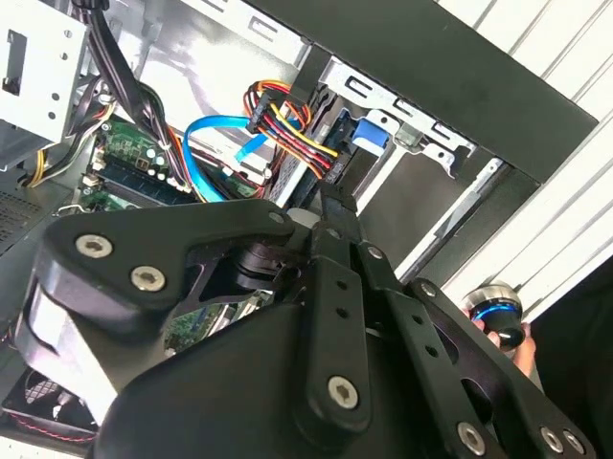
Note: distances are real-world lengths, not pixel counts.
Input: Length of the straight line joining the spot at column 261, row 287 and the spot at column 112, row 188?
Output: Around 28.8 centimetres
Input: How far away from the viewer does the spot at column 138, row 74 sit?
Output: Around 26.3 centimetres
Input: What's the z-distance of the spot at column 600, row 234 from the camera?
Output: Around 41.1 centimetres
Input: Out of the spot at column 559, row 338 and the spot at column 387, row 235, which one is the farther away?
Output: The spot at column 559, row 338
Input: Please report the distance between the lens and the spot at column 261, row 287.
Output: Around 11.0 centimetres
